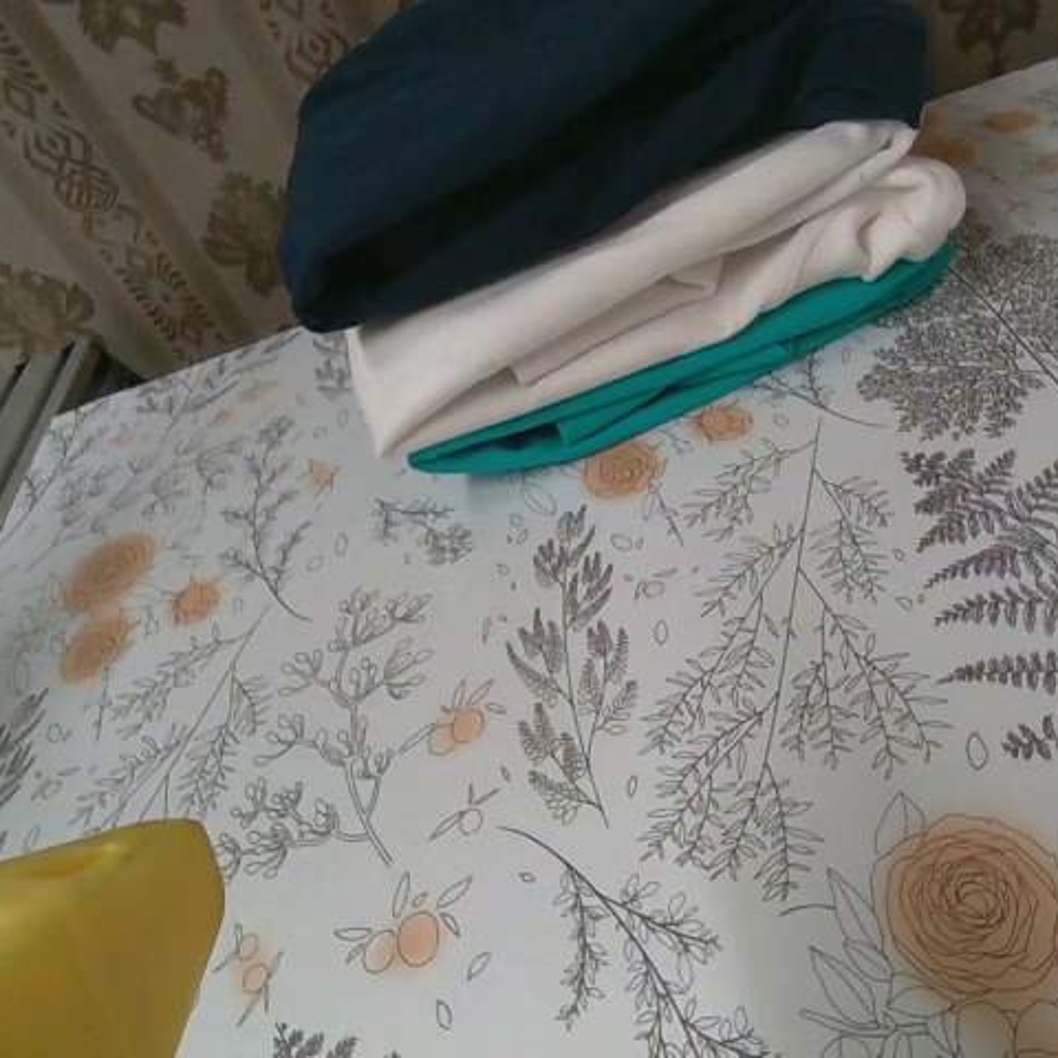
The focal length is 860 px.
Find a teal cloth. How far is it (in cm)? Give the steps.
Location: (675, 393)
Opposite edges: (455, 473), (942, 272)
Apparent size = √((942 - 455)² + (473 - 272)²) = 527 px
Real size ≈ 19.2 cm
Depth = focal length × real size / apparent size = 860 × 19.2 / 527 = 31.3 cm
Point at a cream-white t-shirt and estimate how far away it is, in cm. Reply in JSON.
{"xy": [653, 276], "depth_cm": 27.7}
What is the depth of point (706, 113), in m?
0.268
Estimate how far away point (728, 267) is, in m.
0.290
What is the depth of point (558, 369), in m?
0.292
